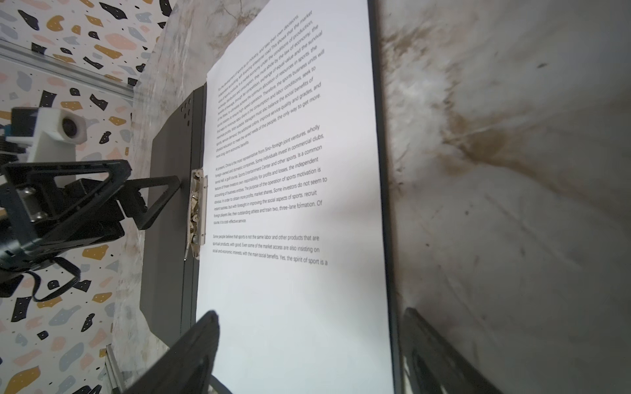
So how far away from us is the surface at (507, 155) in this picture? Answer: About 7.8 cm.
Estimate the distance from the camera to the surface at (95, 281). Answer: About 63.2 cm.
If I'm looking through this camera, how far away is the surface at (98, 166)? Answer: About 19.5 cm.
